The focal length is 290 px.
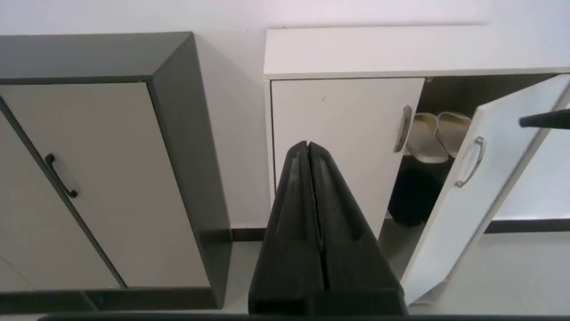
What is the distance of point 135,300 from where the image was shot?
0.987 m

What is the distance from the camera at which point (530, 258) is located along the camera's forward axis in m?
1.223

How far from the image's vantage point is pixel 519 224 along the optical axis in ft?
4.265

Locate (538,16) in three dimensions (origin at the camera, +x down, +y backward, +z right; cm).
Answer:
(-38.0, -74.2, 65.3)

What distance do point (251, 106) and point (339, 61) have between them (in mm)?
373

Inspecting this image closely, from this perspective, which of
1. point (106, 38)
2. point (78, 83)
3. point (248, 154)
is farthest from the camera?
point (248, 154)

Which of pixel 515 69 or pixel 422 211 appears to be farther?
pixel 422 211

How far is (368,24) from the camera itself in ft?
2.438

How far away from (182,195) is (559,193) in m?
1.459

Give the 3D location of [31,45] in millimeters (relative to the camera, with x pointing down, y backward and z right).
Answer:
(-268, -650, -571)

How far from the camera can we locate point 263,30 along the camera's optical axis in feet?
2.452

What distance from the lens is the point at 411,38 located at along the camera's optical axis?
0.666m

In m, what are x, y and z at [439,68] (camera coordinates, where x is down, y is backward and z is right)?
(-0.182, -0.546, 0.293)

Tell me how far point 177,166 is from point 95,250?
15.48 inches

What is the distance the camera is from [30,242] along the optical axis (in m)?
0.758

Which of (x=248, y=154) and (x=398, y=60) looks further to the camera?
(x=248, y=154)

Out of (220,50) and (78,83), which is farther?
(220,50)

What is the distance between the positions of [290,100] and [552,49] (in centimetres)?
57.5

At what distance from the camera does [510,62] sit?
0.562 m

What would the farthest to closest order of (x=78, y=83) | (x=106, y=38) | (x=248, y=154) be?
1. (x=248, y=154)
2. (x=106, y=38)
3. (x=78, y=83)

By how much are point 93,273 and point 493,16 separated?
1.312 meters

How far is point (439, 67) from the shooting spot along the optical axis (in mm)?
550

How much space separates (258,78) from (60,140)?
19.24 inches
